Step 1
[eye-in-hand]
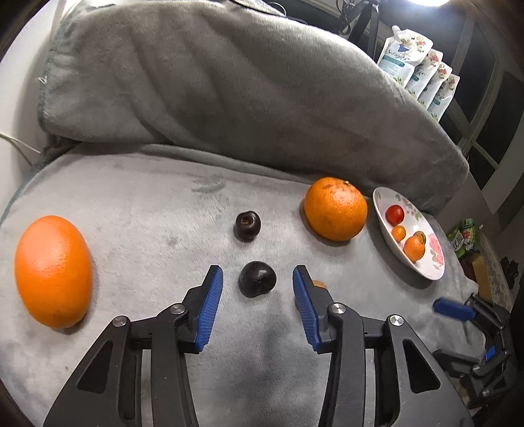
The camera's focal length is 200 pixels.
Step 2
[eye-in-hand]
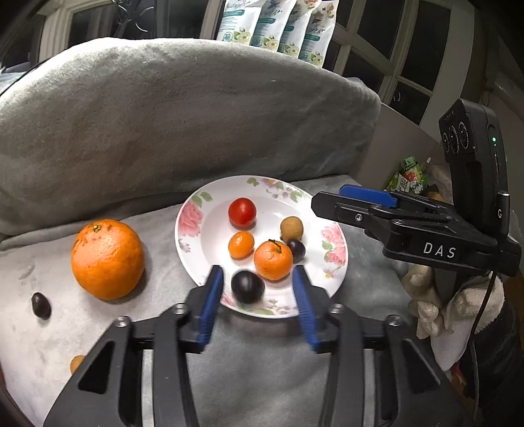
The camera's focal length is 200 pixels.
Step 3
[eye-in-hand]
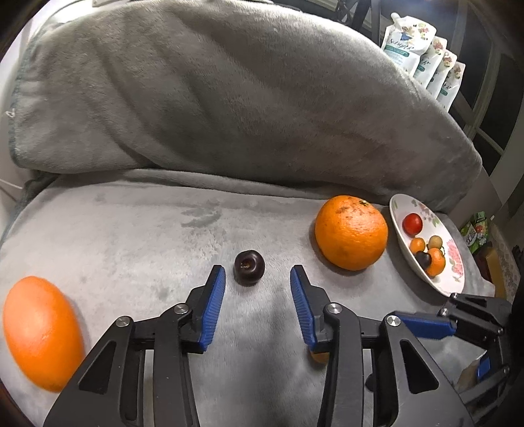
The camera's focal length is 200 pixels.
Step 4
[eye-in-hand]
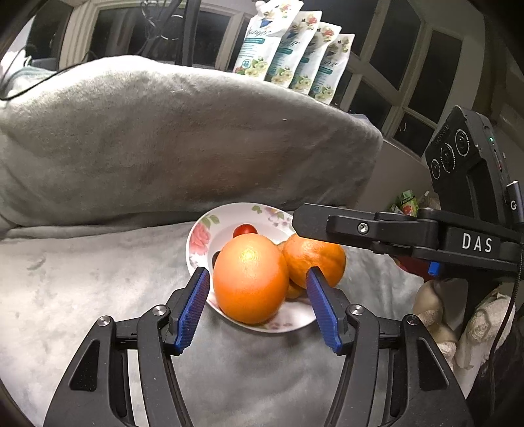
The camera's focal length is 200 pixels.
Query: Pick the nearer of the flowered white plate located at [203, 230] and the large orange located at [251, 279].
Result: The large orange.
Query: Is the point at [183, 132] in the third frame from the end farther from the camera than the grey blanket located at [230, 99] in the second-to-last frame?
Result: Yep.
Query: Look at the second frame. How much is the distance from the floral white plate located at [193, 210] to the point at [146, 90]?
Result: Around 12.9 cm.
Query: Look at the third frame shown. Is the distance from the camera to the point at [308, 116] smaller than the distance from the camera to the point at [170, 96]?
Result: Nope.
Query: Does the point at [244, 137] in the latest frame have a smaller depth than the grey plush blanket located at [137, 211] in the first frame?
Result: Nope.
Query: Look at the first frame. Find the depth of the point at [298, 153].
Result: Around 24.0 cm.
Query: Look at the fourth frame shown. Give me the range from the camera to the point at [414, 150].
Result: Around 135.2 cm.
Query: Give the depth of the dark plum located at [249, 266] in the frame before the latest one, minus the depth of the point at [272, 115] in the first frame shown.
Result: -5.8 cm.
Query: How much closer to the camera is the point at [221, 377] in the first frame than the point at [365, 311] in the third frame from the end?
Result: 8.0 cm.
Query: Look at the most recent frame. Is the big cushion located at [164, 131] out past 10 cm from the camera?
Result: Yep.
